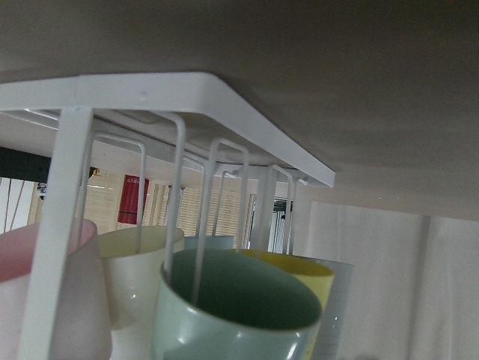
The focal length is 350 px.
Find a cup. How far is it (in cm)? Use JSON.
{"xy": [255, 313], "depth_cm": 19.2}
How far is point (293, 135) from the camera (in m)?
0.20
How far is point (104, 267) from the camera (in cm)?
21.5
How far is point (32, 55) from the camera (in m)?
0.13
